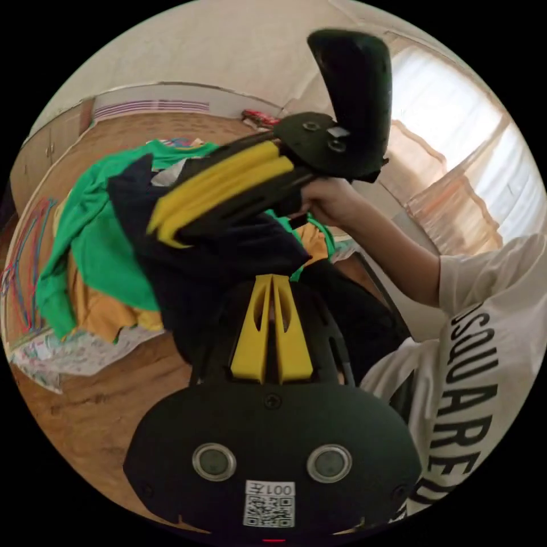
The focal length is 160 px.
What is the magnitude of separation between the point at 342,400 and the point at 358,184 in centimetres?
167.5

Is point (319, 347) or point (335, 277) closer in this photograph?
point (319, 347)

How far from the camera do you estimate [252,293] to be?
0.340 ft

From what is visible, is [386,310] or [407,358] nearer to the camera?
[407,358]

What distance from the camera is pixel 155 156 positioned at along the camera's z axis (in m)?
0.304

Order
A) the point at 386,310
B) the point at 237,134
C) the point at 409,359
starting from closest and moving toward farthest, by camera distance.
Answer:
the point at 409,359
the point at 386,310
the point at 237,134

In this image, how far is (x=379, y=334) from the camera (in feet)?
0.919

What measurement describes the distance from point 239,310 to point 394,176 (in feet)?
5.404

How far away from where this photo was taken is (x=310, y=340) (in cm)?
7.4

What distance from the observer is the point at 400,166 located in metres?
0.931

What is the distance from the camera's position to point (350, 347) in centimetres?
27.9

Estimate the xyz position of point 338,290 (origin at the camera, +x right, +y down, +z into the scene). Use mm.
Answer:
(134, 31, 333)

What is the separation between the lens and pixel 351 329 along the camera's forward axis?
293mm

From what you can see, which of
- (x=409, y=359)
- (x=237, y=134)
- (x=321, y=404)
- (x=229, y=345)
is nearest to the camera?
(x=321, y=404)

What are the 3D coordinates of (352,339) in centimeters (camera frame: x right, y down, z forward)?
(15.2, 12.6, 28.4)

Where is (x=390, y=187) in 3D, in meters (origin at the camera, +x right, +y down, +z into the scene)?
(0.994, -0.779, 1.063)

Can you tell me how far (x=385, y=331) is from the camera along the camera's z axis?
28.3 centimetres

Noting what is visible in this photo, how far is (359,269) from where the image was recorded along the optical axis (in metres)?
1.677

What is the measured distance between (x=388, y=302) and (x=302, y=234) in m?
1.794

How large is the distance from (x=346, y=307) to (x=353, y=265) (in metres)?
1.523

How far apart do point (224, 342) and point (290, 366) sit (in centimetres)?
3.3

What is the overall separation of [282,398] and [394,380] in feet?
0.959
